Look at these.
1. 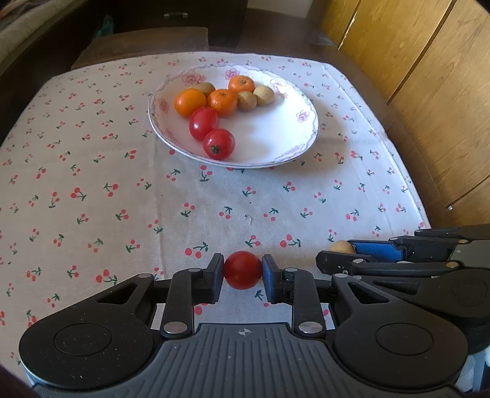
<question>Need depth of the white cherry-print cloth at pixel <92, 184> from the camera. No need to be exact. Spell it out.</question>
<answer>nineteen centimetres</answer>
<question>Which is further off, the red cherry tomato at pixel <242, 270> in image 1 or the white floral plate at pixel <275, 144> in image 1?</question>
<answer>the white floral plate</answer>
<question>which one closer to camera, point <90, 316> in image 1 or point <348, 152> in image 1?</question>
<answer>point <90, 316> in image 1</answer>
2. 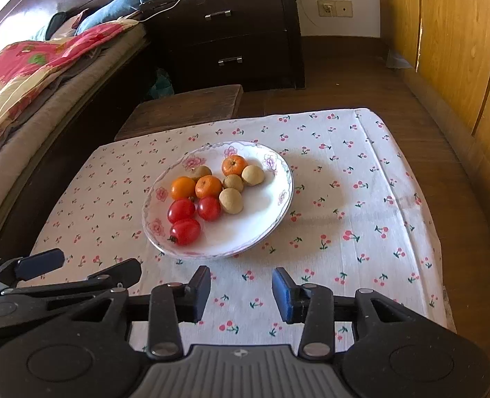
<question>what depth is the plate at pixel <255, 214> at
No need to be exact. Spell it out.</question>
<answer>thirty centimetres</answer>
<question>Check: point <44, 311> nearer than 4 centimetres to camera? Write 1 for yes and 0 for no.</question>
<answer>0</answer>
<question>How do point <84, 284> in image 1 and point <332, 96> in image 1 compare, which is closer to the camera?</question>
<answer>point <84, 284> in image 1</answer>
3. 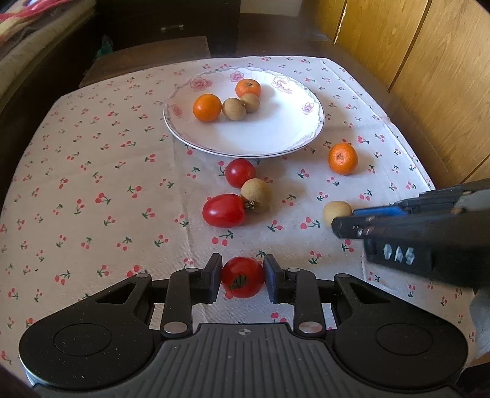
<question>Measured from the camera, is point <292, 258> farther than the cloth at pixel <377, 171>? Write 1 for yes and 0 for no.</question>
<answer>0</answer>
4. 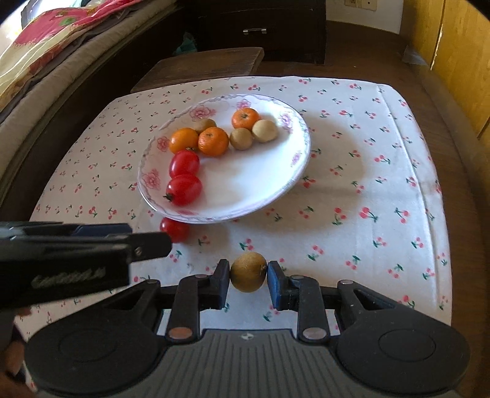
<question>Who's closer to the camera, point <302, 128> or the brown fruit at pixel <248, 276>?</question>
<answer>the brown fruit at pixel <248, 276></answer>
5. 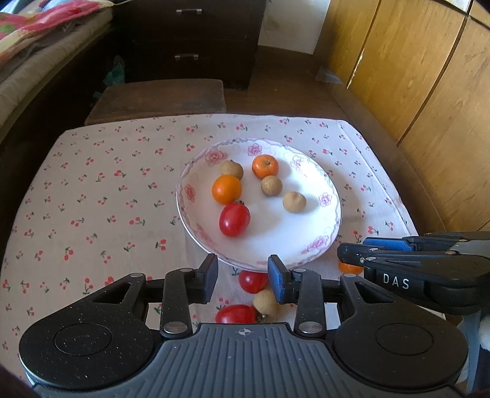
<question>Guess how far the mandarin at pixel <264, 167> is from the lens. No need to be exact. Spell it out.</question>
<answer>twenty-eight centimetres</answer>
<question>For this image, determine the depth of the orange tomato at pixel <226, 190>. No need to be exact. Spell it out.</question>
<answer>twenty-five centimetres</answer>
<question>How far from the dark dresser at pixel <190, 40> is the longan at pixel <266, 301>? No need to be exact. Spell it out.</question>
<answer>ninety-one centimetres</answer>
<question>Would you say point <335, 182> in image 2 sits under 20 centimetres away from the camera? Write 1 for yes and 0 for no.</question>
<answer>0</answer>
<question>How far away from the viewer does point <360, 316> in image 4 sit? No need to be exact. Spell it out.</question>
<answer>six centimetres</answer>
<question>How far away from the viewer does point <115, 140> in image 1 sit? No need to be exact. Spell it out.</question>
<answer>twenty-two centimetres</answer>
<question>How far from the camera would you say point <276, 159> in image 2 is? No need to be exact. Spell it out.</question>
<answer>thirty-two centimetres</answer>
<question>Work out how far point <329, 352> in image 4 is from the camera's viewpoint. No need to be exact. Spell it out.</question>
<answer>five centimetres</answer>
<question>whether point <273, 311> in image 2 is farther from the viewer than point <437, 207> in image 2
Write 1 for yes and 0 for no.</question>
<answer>0</answer>
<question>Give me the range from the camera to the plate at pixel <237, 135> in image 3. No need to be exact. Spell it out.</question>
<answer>twenty-five centimetres</answer>
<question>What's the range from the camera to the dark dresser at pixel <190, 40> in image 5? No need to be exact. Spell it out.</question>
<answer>sixty-nine centimetres</answer>
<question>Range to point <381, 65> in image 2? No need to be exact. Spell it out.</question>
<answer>one hundred six centimetres</answer>
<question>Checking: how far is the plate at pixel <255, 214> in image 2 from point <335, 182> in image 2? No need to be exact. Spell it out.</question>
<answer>eleven centimetres</answer>
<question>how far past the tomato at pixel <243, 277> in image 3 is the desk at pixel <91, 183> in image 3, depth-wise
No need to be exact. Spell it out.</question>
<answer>seven centimetres</answer>
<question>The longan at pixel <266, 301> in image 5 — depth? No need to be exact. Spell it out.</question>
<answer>nineteen centimetres</answer>
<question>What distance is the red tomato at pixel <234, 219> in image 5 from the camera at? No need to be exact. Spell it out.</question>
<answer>twenty-three centimetres</answer>
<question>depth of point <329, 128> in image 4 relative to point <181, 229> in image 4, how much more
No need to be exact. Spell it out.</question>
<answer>six centimetres</answer>
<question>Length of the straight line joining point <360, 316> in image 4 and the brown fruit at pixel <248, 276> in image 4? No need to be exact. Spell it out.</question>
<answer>eight centimetres</answer>
